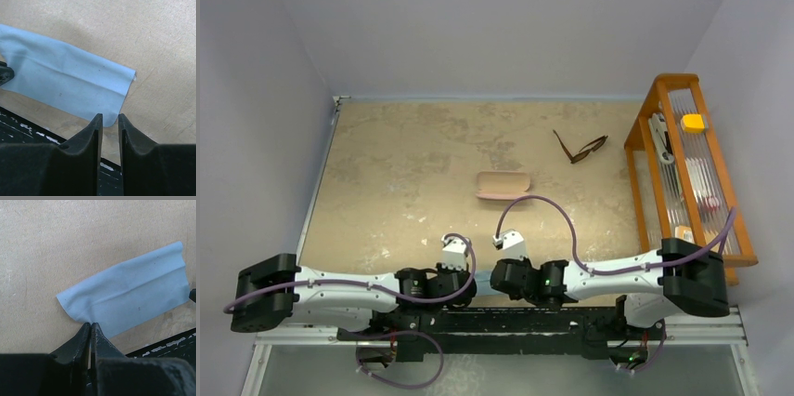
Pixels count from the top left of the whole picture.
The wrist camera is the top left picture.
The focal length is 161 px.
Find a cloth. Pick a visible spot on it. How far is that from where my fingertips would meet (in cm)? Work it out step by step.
Where the fingertips would meet: at (110, 117), depth ≈ 15.0 cm
Cloth: at (64, 81), depth ≈ 16.6 cm
Ahead = object depth - fingertip depth = 16.6 - 15.0 = 1.6 cm
Right of the fingertips ≈ -4.8 cm
Down from the fingertips ≈ -3.5 cm
Straight-line distance = √(ahead² + right² + down²) = √(1.6² + (-4.8)² + (-3.5)²) = 6.2 cm
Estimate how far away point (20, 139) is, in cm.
18.3
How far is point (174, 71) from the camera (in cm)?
15.7
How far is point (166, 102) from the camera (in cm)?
16.5
